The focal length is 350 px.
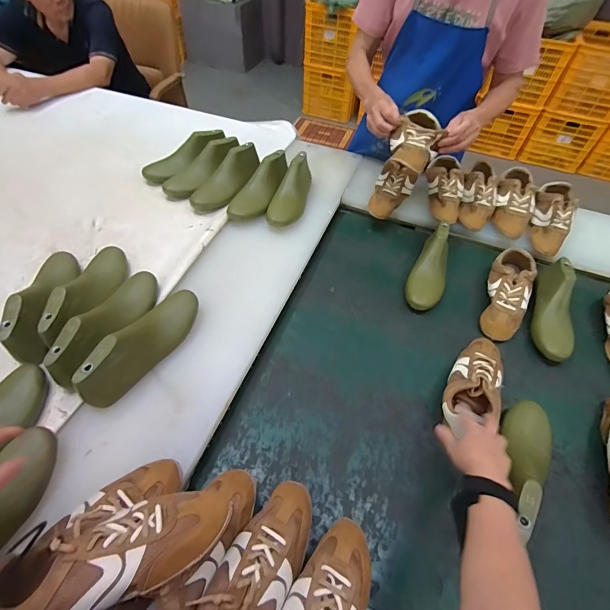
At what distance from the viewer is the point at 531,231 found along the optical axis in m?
0.920

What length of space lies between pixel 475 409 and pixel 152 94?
1.942 meters

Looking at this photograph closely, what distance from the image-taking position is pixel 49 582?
36.0 cm

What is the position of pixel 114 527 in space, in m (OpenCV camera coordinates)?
(-0.222, 0.259, 0.406)

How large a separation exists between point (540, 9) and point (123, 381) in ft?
3.895

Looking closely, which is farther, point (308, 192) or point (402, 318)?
point (308, 192)

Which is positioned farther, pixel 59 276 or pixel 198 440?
pixel 59 276

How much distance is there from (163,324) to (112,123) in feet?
3.115

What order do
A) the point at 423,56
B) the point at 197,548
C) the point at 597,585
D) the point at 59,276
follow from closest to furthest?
the point at 197,548
the point at 597,585
the point at 59,276
the point at 423,56

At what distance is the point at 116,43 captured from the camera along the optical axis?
1.531 metres

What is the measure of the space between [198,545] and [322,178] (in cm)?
94.4

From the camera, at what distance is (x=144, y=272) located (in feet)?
2.488

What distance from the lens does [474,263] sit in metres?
0.929

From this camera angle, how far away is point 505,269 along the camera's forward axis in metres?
0.821

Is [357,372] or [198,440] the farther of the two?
[357,372]

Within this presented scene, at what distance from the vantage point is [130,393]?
0.629 meters

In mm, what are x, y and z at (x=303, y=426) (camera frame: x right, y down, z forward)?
(-4, 228, 651)

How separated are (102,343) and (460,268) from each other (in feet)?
2.731

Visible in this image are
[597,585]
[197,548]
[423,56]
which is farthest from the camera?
[423,56]

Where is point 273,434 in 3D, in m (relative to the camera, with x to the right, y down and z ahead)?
(-0.057, 0.238, 0.642)

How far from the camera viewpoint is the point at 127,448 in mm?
576

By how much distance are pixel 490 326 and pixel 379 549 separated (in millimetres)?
505

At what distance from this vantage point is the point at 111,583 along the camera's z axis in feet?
1.207
